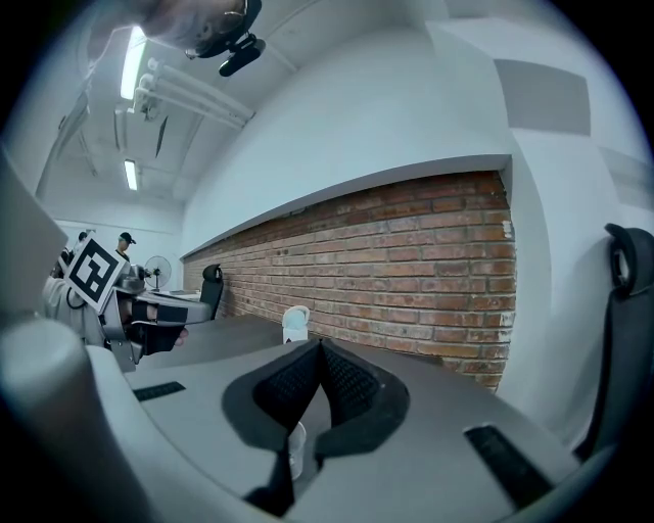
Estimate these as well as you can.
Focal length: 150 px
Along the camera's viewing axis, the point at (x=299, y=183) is 67.6 centimetres out.
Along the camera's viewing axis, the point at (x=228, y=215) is 111.4 centimetres out.
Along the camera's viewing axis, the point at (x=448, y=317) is 44.1 centimetres out.
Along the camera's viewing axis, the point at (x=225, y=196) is 120.2 centimetres out.
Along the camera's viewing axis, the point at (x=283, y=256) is 91.0 centimetres out.
